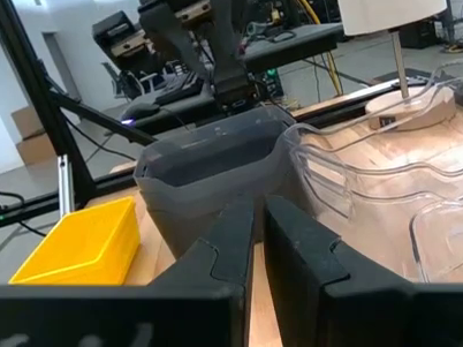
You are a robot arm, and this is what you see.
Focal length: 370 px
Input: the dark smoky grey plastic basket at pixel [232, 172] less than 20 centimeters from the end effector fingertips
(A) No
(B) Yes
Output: A
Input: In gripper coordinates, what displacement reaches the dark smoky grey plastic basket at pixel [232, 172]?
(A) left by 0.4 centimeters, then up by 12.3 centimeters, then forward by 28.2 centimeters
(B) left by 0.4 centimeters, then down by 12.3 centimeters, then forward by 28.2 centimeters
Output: B
